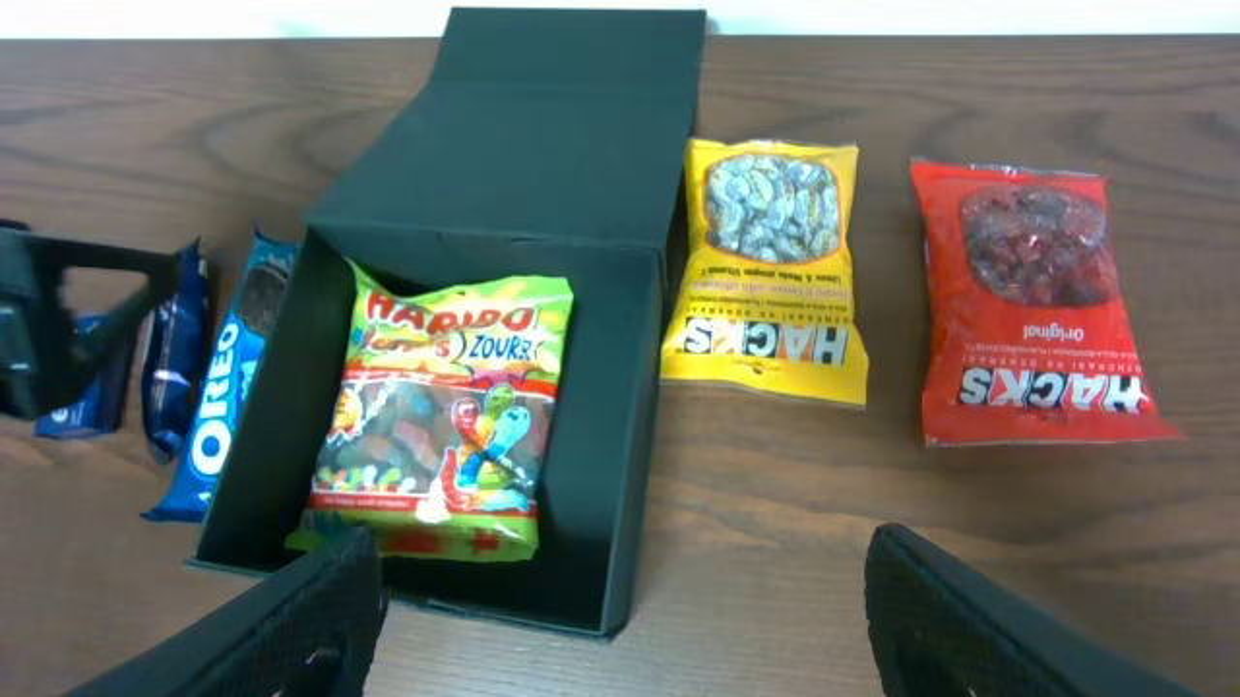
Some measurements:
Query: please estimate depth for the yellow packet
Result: Around 35.1 centimetres.
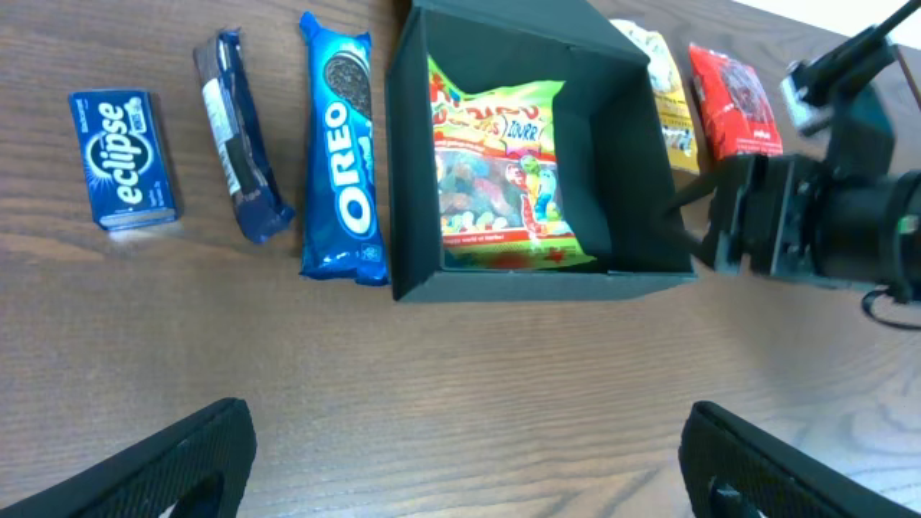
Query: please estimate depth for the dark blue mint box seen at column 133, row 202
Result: Around 25.4 centimetres.
